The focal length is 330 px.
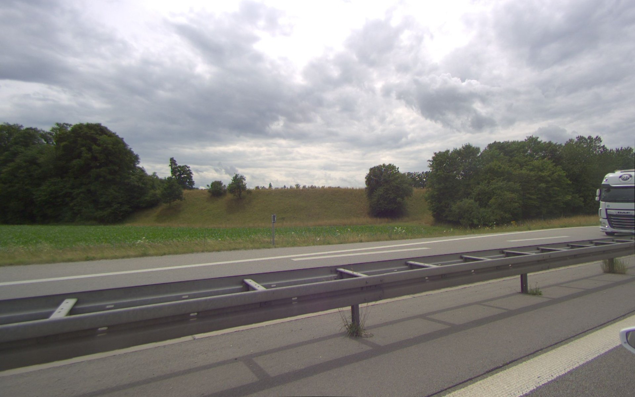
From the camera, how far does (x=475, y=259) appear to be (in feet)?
15.9

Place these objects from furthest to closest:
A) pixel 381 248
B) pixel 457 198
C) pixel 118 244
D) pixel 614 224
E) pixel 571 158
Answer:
pixel 571 158 → pixel 457 198 → pixel 118 244 → pixel 614 224 → pixel 381 248

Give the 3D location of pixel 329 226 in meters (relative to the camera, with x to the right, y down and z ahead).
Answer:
(1.69, 4.35, 58.54)

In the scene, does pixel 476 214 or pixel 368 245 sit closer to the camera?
pixel 368 245

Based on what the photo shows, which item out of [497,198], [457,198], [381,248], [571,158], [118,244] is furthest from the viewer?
[571,158]

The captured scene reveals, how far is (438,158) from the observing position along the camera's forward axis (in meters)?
63.5

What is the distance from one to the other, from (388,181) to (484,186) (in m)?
22.7

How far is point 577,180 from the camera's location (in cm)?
6320

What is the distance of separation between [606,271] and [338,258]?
671cm

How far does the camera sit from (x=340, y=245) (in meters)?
12.7

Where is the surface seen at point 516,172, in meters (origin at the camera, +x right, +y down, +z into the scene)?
(35.73, -4.93, 59.09)

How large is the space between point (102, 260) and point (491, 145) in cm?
6926

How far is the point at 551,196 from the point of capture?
184 ft

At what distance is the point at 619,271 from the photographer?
25.5 feet

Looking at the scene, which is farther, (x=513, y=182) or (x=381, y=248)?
(x=513, y=182)

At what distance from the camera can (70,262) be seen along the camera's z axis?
8872 mm

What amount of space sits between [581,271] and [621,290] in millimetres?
2646

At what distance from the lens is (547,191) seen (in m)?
56.4

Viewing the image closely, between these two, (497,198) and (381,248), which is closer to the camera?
(381,248)

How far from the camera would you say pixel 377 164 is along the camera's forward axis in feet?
259

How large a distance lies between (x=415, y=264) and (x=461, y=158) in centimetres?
6754

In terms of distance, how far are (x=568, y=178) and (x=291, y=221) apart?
55034 millimetres

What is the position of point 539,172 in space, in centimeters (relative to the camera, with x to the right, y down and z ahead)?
(3834, -480, 5684)
